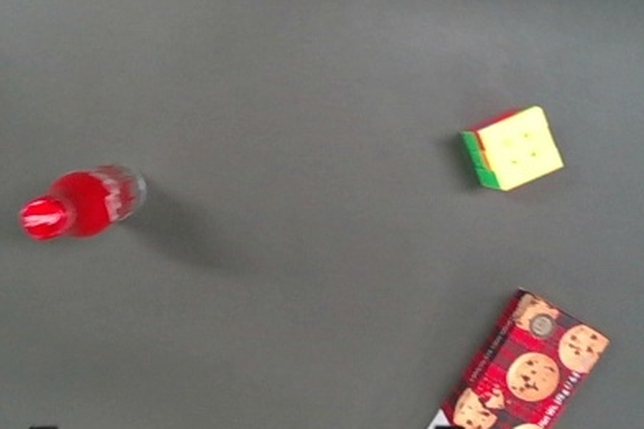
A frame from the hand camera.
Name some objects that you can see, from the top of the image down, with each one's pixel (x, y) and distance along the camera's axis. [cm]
- yellow puzzle cube: [511, 150]; 54.2 cm
- red bottle: [79, 202]; 45.4 cm

